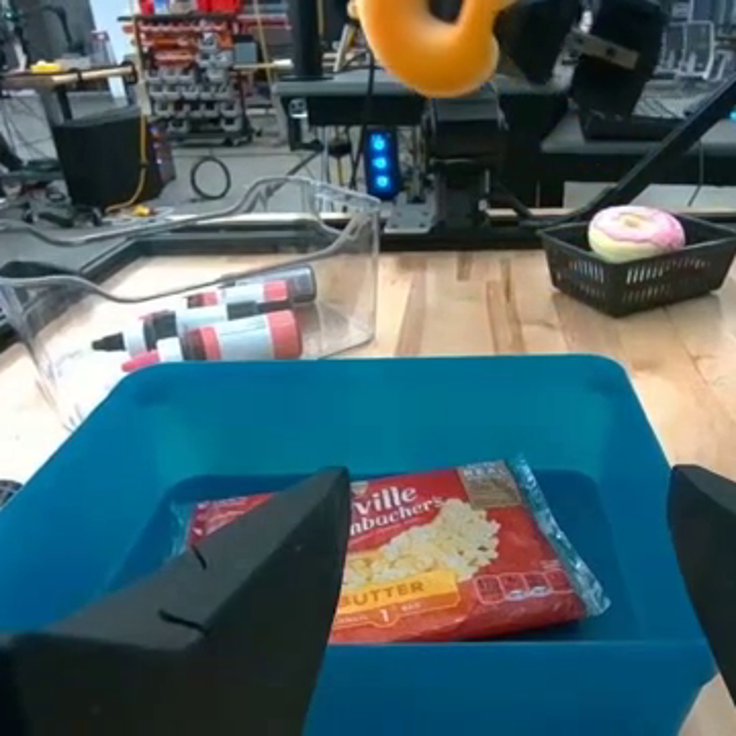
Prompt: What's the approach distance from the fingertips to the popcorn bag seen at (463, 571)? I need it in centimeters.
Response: 13.5

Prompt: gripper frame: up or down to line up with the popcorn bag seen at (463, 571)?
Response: down

